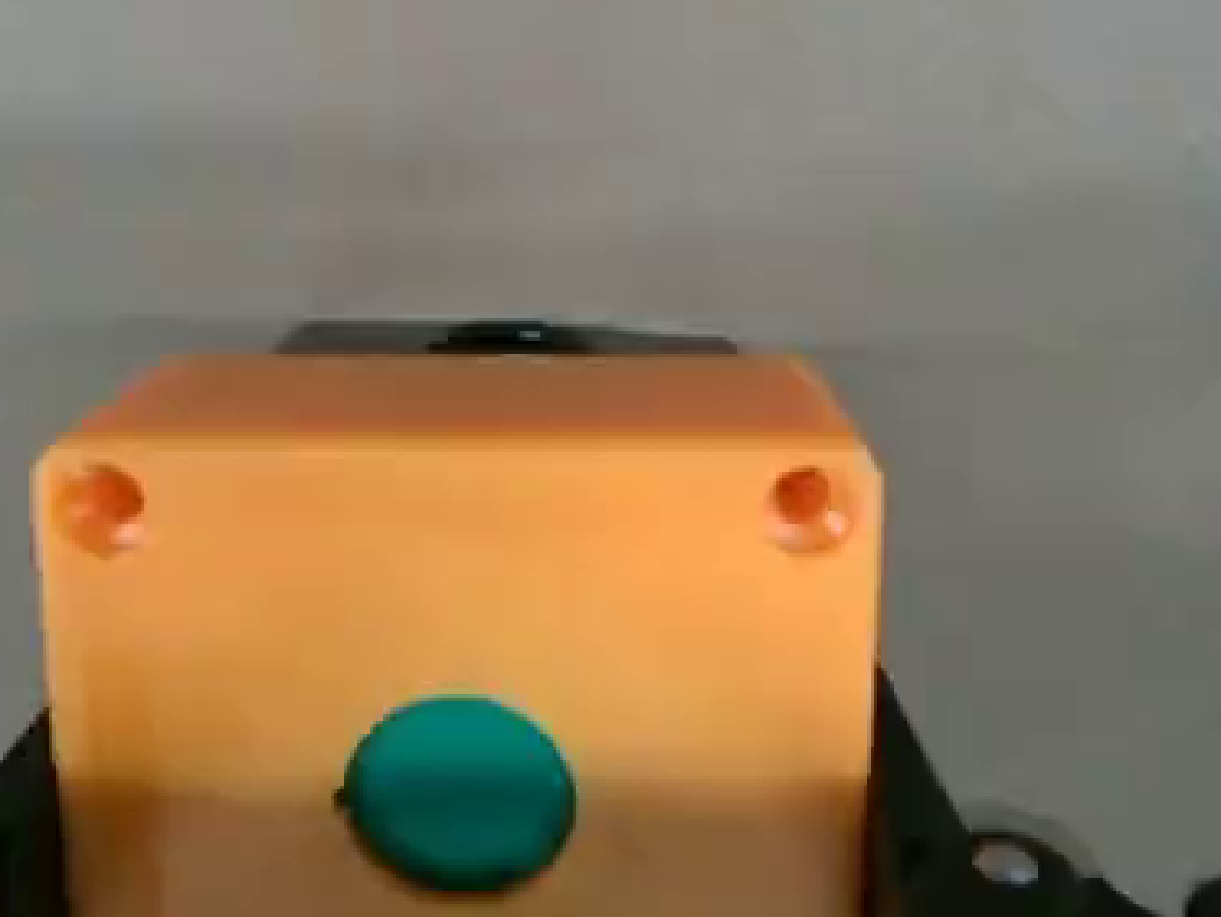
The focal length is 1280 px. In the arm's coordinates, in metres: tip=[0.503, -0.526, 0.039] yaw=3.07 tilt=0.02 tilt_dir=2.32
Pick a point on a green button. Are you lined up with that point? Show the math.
Green button: at (459, 797)
Where the gripper would land: (491, 692)
Offset right in the image ≈ -0.001 m
Offset up in the image ≈ 0.007 m (measured parallel to the ground, though from here the point appears below the landing spot)
Image right, in the arm's axes = (cos(yaw), sin(yaw)) = (cos(3.07), sin(3.07)) = (-0.997, 0.072)
Image up, in the arm's axes = (-sin(yaw), cos(yaw)) = (-0.072, -0.997)
Move = offset right · image right + offset up · image up = -0.001 · (-0.997, 0.072) + 0.007 · (-0.072, -0.997) = (0.000, -0.007) m
Goal = tip + move = (0.503, -0.526) + (0.000, -0.007) = (0.503, -0.533) m
Length of the move = √(0.000² + (-0.007)²) = 0.007 m
Lined up (within 0.02 m)? 0.007 < 0.02, so yes
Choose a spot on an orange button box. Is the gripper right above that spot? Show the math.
Orange button box: at (459, 623)
Where the gripper would land: (491, 692)
Offset right in the image ≈ -0.001 m
Offset up in the image ≈ 0.024 m
Image right, in the arm's axes = (cos(yaw), sin(yaw)) = (cos(3.07), sin(3.07)) = (-0.997, 0.072)
Image up, in the arm's axes = (-sin(yaw), cos(yaw)) = (-0.072, -0.997)
Move = offset right · image right + offset up · image up = -0.001 · (-0.997, 0.072) + 0.024 · (-0.072, -0.997) = (-0.001, -0.024) m
Goal = tip + move = (0.503, -0.526) + (-0.001, -0.024) = (0.502, -0.550) m
Length of the move = √((-0.001)² + (-0.024)²) = 0.024 m
Lined up (within 0.02 m)? 0.024 ≥ 0.02, so no
